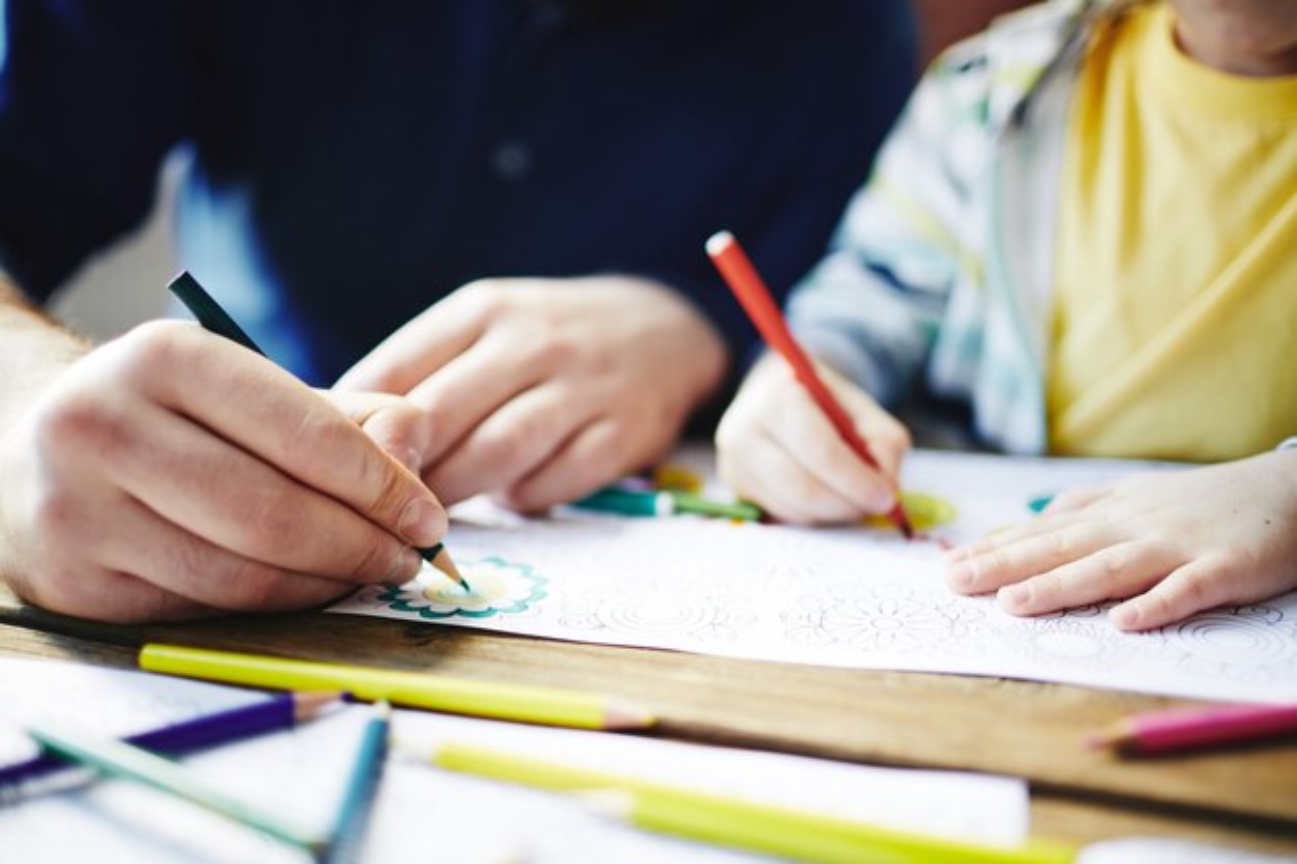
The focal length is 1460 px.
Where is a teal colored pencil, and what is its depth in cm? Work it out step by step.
Position in the image: (170, 782)
Edges: (27, 730), (324, 844)
Size in the image = sqrt((324 - 27)^2 + (844 - 730)^2) = 318 px
Real size: about 8.8 cm
Distance from the camera = focal length * real size / size in the image = 1460 * 8.8 / 318 = 40.4 cm
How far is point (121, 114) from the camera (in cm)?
73.5
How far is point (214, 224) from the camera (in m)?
0.804
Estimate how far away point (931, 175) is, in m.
0.721
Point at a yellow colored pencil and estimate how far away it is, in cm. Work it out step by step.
Position in the image: (400, 686)
Edges: (139, 653), (653, 720)
Size in the image = sqrt((653 - 139)^2 + (720 - 653)^2) = 518 px
Real size: about 15.7 cm
Distance from the camera = focal length * real size / size in the image = 1460 * 15.7 / 518 = 44.3 cm
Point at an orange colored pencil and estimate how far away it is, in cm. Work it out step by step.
Position in the image: (790, 351)
Edges: (713, 235), (912, 535)
Size in the image = sqrt((912 - 713)^2 + (535 - 235)^2) = 360 px
Real size: about 13.6 cm
Distance from the camera = focal length * real size / size in the image = 1460 * 13.6 / 360 = 55.2 cm
